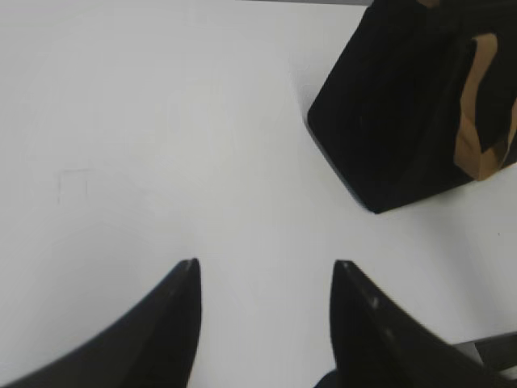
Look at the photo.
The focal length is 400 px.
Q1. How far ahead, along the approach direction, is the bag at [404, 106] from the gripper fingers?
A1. 24.6 centimeters more.

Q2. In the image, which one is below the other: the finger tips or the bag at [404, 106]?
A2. In the image, the finger tips are below the bag at [404, 106].

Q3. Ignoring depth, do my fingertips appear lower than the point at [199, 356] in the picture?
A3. No.

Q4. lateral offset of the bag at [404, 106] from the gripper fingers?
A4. For the bag at [404, 106]: 12.1 centimeters to the right.

